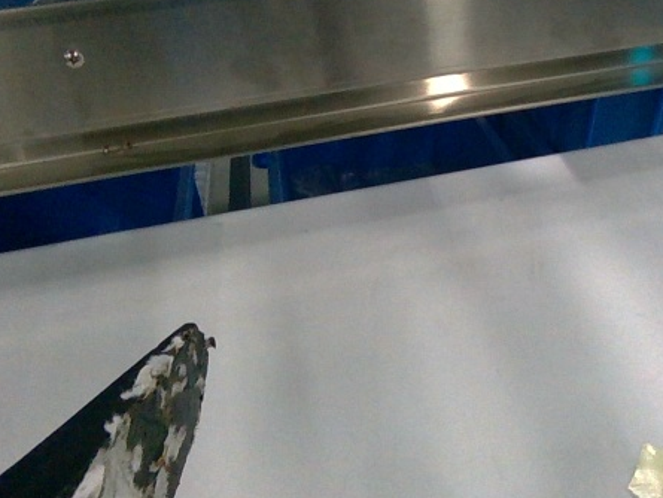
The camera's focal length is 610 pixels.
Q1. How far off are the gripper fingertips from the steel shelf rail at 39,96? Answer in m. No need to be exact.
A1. About 0.29 metres.

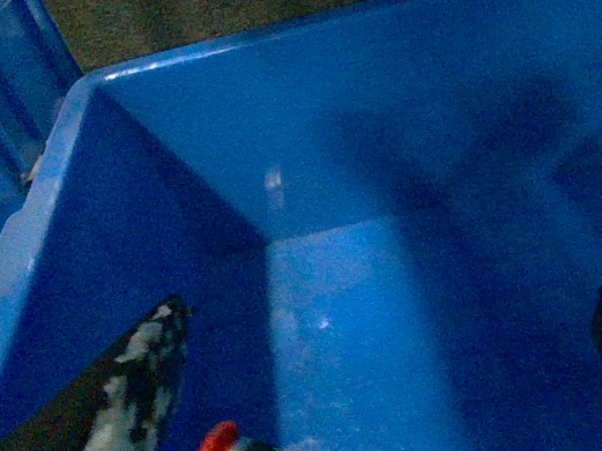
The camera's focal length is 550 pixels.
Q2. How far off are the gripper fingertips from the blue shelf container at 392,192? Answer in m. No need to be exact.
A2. About 0.30 metres.

